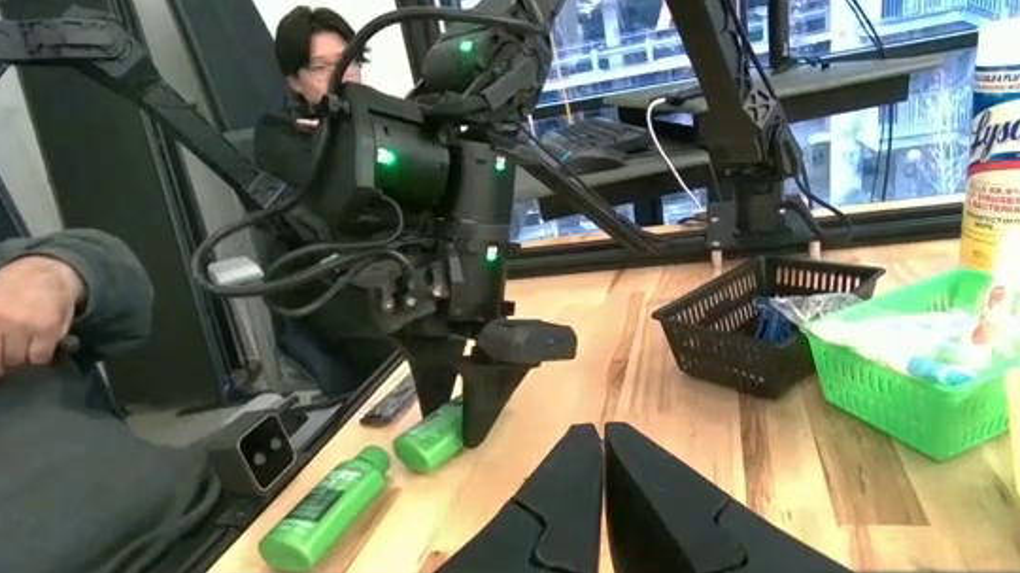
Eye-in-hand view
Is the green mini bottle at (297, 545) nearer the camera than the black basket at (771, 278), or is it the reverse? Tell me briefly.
The green mini bottle is closer.
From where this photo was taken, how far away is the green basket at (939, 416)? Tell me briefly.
It's 0.331 m away.
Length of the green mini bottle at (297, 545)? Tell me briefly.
around 0.097 m
